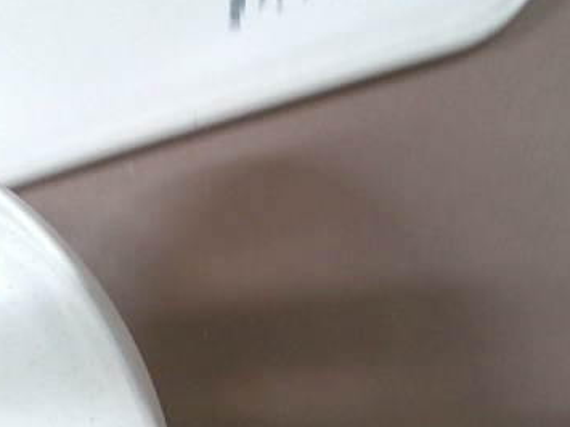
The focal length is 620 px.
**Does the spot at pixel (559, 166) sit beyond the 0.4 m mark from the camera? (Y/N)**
N

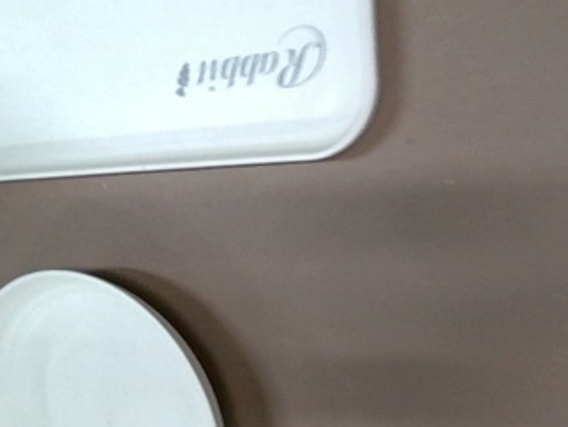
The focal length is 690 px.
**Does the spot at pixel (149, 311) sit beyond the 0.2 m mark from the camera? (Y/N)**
Y

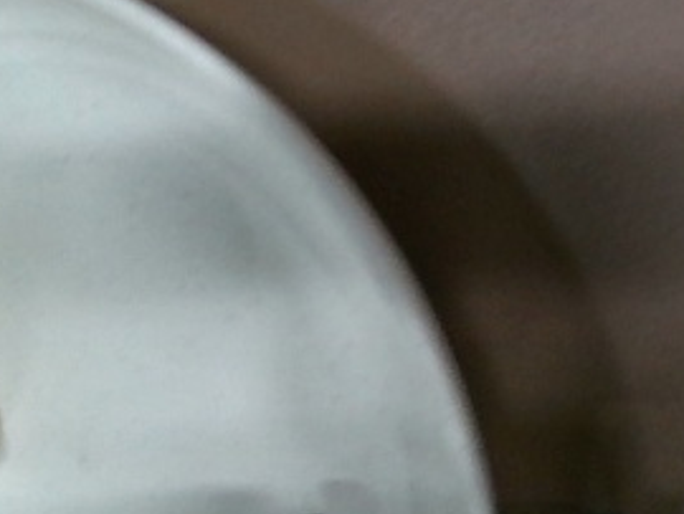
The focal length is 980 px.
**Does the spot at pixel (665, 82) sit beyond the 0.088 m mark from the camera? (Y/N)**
Y

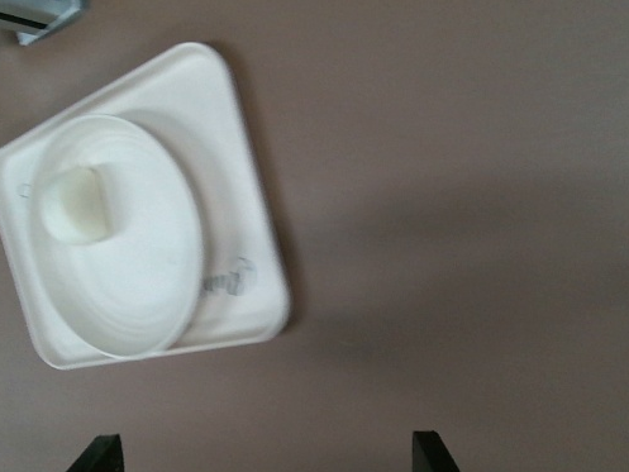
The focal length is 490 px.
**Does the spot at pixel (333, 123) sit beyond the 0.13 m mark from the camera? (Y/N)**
Y

